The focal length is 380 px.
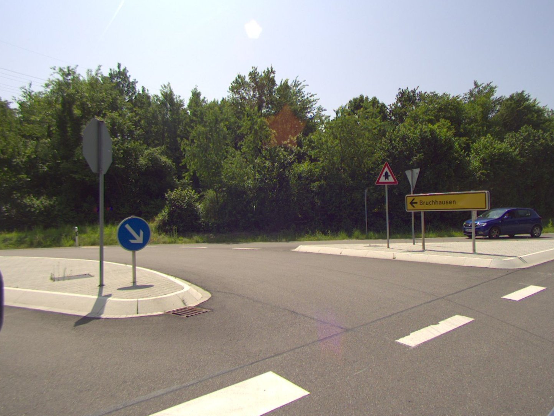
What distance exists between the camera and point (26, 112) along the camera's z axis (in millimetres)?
38321

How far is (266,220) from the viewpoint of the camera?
2475cm

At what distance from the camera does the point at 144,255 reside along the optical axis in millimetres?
13447

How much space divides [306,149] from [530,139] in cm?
1779

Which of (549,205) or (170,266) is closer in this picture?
(170,266)

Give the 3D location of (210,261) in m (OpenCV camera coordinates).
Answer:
(-1.89, 1.47, 10.86)

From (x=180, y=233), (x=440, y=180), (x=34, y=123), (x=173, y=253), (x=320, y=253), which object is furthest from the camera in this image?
(x=34, y=123)

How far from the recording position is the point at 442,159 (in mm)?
26401

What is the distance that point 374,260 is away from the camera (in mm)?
10421

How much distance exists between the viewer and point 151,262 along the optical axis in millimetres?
10957

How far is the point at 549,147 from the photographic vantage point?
101 ft

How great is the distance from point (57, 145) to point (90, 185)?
445 cm

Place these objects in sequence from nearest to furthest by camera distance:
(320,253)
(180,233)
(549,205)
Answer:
(320,253), (180,233), (549,205)

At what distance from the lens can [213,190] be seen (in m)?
25.4

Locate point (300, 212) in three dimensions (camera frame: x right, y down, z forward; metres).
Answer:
(1.58, 0.25, 25.77)

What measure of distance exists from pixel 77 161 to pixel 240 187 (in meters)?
14.5

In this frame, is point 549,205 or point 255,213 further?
point 549,205

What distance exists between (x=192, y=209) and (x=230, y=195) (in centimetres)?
260

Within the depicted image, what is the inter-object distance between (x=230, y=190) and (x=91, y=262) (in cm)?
1517

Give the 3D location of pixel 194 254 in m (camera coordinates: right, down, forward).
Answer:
(-2.89, 1.54, 13.30)

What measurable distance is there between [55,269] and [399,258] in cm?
875

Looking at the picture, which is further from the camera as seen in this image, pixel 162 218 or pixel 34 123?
pixel 34 123

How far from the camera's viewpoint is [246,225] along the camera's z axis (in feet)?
81.6
